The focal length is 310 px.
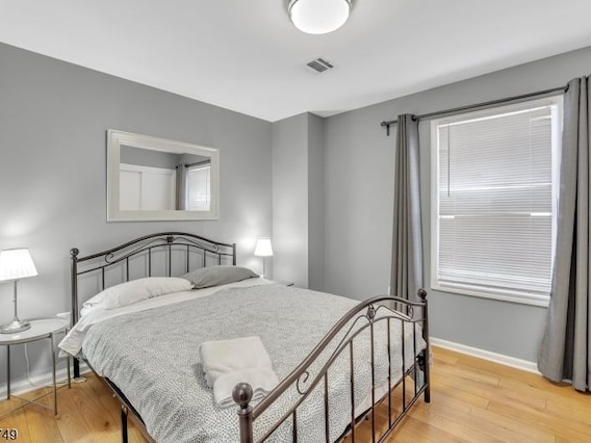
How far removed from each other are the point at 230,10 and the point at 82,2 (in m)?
0.89

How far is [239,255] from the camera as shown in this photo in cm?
398

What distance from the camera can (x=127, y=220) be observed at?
298 centimetres

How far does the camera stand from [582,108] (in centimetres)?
239

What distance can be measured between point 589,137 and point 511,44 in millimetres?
913

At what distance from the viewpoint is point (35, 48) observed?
244cm

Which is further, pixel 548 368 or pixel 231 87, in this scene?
pixel 231 87

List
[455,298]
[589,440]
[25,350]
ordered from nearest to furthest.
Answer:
[589,440], [25,350], [455,298]

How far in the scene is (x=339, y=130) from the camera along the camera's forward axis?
4.04m

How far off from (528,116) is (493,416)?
2.41 meters

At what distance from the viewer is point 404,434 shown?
196 centimetres

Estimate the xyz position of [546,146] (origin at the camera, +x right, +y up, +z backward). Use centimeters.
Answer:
(212, 64, -267)

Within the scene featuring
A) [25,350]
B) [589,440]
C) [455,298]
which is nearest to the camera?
[589,440]

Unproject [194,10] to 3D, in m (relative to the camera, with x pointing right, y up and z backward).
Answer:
(-0.65, 1.35, -2.02)

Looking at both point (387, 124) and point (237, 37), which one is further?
point (387, 124)

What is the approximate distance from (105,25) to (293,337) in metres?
2.43

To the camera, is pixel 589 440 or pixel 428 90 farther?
pixel 428 90

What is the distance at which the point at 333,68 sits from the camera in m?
2.79

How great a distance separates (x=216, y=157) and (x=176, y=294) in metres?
1.69

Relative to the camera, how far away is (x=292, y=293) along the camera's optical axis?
9.48 ft

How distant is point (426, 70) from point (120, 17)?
2.46 m

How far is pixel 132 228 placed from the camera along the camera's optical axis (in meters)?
3.03

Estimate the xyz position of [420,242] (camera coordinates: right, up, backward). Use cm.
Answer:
(131, -22, -330)
